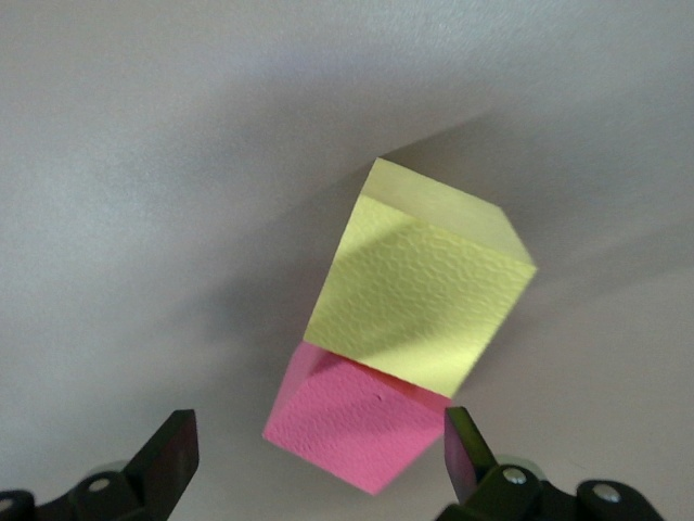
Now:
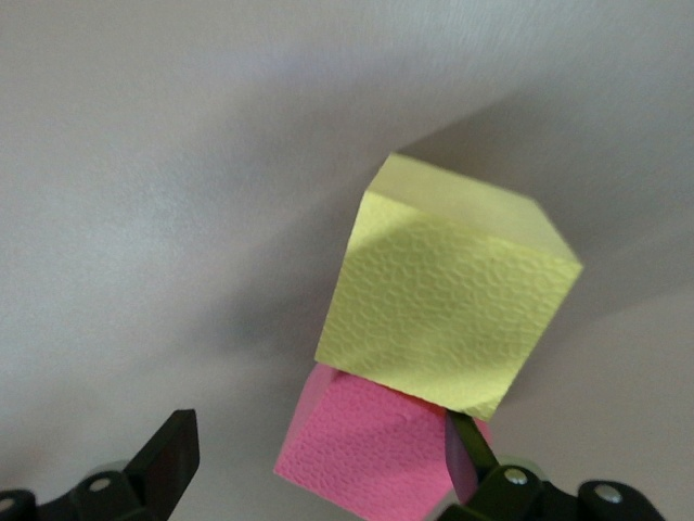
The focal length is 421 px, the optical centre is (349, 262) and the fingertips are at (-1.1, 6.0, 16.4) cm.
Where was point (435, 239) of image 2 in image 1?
[417, 239]
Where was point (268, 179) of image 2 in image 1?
[261, 173]
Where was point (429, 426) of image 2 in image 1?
[401, 405]
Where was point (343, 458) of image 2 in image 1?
[324, 428]
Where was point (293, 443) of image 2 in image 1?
[280, 413]
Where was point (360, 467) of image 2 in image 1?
[339, 435]
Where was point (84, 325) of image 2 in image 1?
[67, 301]
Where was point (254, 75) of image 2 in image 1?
[252, 74]
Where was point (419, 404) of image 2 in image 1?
[392, 384]
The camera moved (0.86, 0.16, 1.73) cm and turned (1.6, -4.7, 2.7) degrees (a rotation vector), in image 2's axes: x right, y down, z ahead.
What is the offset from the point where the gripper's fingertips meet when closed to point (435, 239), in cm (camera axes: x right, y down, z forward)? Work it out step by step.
Match in image 1: (417, 239)
Lens distortion: small
Without the rotation = (417, 239) rotated by (-1.6, 4.7, -2.7) degrees = (452, 246)
Disparity in x = 452 − 435 = 17 px
Pixels from centre = 452 − 349 = 103 px
Depth = (focal length × move right − pixels from centre × move ahead) ÷ disparity = (421 × 0.86 − 103 × 1.73) ÷ 17 = (362.06 − 178.19) ÷ 17 = 183.87 ÷ 17 = 10.8 cm
Right of the camera = (x − centre x) × depth ÷ focal length = (435 − 349) × 10.8 ÷ 421 = 2.2 cm
Down from the camera = (y − centre y) × depth ÷ focal length = (239 − 262) × 10.8 ÷ 421 = -0.6 cm
From the fingertips = (right, down, depth) − fingertips = (2.2, -0.6, 10.8) − (-1.1, 6.0, 16.4) = (3.3, -6.6, -5.6) cm
Between the fingers? no
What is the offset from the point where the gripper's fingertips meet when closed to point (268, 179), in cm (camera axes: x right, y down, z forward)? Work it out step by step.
Match in image 1: (261, 173)
Lens distortion: small
Without the rotation = (261, 173) rotated by (-1.6, 4.7, -2.7) degrees = (293, 190)
Disparity in x = 293 − 268 = 25 px
Pixels from centre = 293 − 349 = -56 px
Depth = (focal length × move right − pixels from centre × move ahead) ÷ disparity = (421 × 0.86 − (-56) × 1.73) ÷ 25 = (362.06 − (-96.88)) ÷ 25 = 458.94 ÷ 25 = 18.4 cm
Right of the camera = (x − centre x) × depth ÷ focal length = (268 − 349) × 18.4 ÷ 421 = -3.5 cm
Down from the camera = (y − centre y) × depth ÷ focal length = (179 − 262) × 18.4 ÷ 421 = -3.6 cm
From the fingertips = (right, down, depth) − fingertips = (-3.5, -3.6, 18.4) − (-1.1, 6.0, 16.4) = (-2.4, -9.6, 2.0) cm
Between the fingers? no
